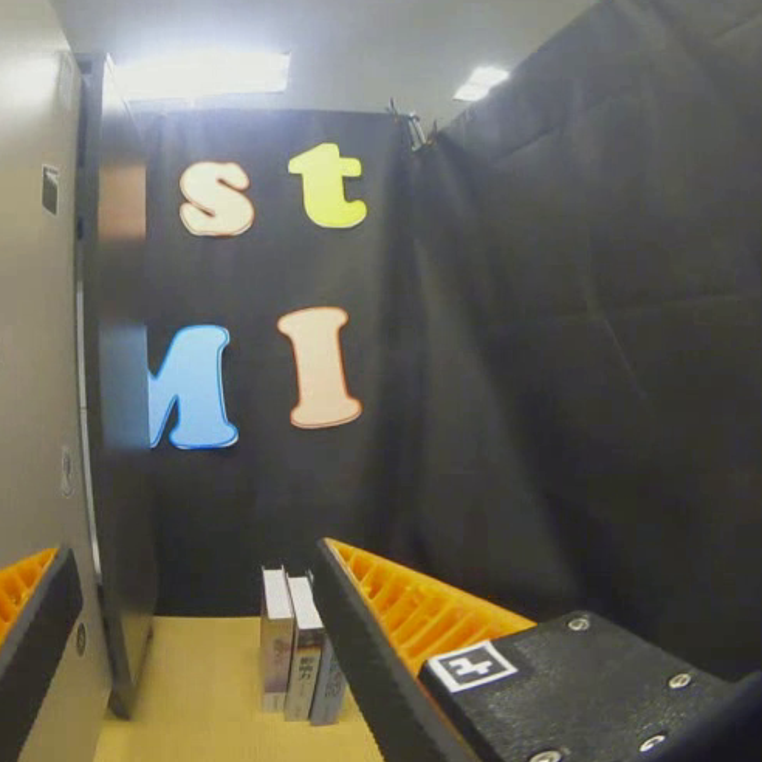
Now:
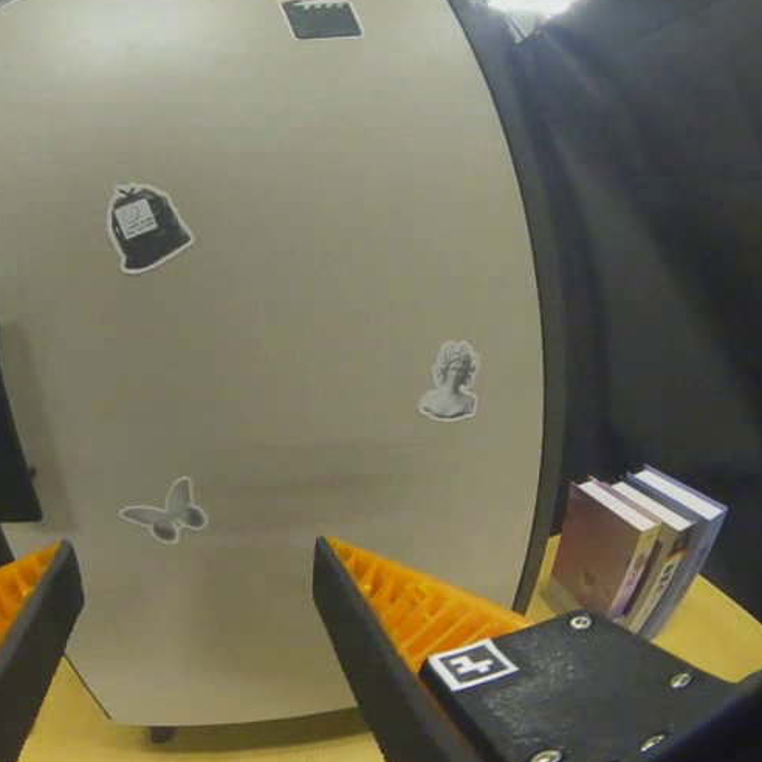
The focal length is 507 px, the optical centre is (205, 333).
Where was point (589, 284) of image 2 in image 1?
[421, 401]
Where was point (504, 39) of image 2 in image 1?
[399, 146]
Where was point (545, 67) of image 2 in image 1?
[426, 179]
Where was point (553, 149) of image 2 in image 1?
[414, 263]
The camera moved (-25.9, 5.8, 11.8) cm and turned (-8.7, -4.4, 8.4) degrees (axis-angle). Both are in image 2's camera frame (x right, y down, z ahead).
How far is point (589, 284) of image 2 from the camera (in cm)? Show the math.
In image 1: (421, 401)
Lens distortion: too large to triangulate
Depth by eye ≈ 81.4 cm
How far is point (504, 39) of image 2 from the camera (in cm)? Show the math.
In image 1: (399, 146)
Lens distortion: too large to triangulate
Depth by eye ≈ 87.4 cm
